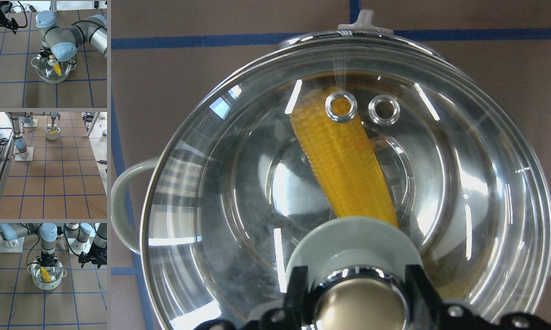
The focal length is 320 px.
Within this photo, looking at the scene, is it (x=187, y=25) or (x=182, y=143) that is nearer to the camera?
(x=182, y=143)

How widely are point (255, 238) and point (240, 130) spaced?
102mm

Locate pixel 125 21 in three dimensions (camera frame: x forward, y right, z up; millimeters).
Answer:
(290, -193, 130)

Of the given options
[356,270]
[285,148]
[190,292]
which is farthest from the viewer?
[285,148]

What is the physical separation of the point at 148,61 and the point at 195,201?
171 mm

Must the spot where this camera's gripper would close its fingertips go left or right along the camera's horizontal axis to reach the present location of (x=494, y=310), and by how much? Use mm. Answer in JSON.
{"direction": "right", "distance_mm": 97}

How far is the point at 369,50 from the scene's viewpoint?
0.18 m

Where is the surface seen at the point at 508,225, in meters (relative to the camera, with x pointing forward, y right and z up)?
(0.210, 0.115, -0.041)

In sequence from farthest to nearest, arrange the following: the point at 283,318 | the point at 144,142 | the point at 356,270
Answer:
the point at 144,142, the point at 356,270, the point at 283,318

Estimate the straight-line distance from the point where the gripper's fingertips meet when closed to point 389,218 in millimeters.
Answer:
91

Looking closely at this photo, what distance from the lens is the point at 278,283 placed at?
0.852 feet

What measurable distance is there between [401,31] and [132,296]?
405mm

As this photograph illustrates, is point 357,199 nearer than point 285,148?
Yes

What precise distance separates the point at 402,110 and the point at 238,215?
0.499 ft

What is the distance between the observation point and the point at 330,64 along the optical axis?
0.601ft

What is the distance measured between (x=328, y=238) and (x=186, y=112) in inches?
8.91

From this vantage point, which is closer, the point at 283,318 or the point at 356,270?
the point at 283,318

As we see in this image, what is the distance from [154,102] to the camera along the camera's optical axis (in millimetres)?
308

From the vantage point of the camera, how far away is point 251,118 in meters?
0.21

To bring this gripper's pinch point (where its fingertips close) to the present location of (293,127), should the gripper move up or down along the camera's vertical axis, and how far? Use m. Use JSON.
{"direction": "up", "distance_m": 0.085}

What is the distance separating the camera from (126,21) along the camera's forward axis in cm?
29.0

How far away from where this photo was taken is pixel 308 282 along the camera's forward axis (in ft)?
0.49

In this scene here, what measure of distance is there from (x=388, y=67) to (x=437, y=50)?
0.476 feet

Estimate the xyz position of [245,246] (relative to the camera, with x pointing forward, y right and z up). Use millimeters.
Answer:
(255, -72, -67)

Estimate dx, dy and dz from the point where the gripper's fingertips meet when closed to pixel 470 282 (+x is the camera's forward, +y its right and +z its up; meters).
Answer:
(0.068, 0.086, -0.026)

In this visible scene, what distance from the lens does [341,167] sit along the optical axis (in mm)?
226

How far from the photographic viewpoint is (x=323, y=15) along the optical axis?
0.29 m
